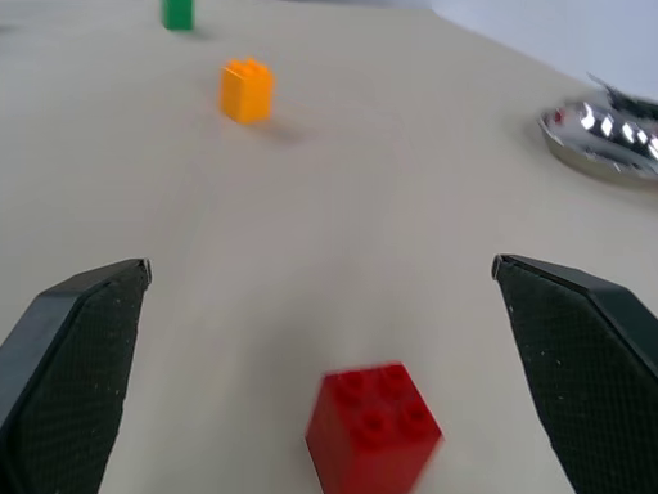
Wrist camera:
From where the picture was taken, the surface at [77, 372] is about 0.07 meters away.
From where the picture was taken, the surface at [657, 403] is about 0.06 meters away.
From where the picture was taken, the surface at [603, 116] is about 0.51 meters away.
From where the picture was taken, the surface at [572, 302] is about 0.08 meters away.
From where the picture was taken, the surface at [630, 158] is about 0.46 meters away.
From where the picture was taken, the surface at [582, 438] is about 0.08 meters away.
